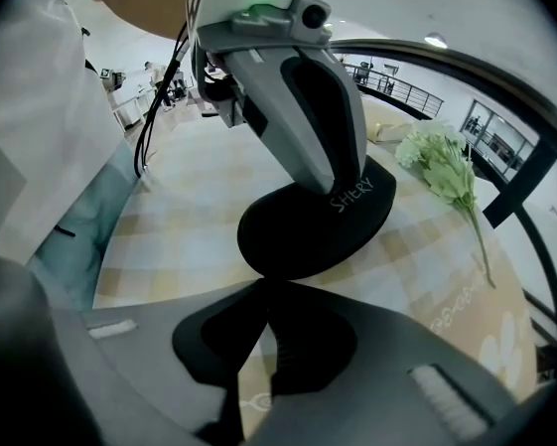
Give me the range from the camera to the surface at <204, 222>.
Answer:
approximately 0.144 metres
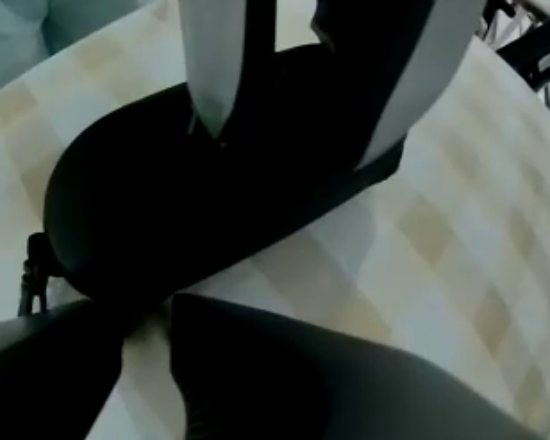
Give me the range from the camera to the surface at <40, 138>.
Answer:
approximately 0.105 metres
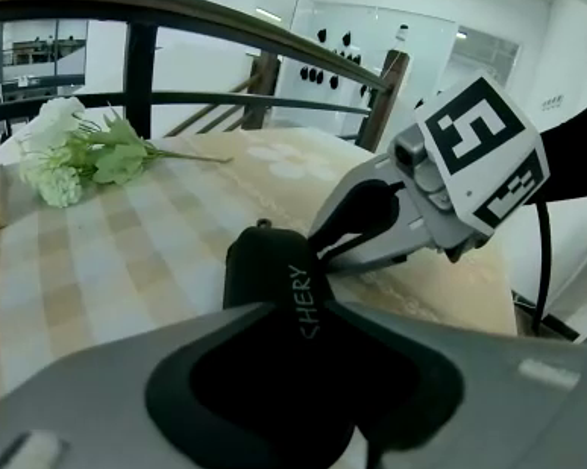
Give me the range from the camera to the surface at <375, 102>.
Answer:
approximately 1.318 metres
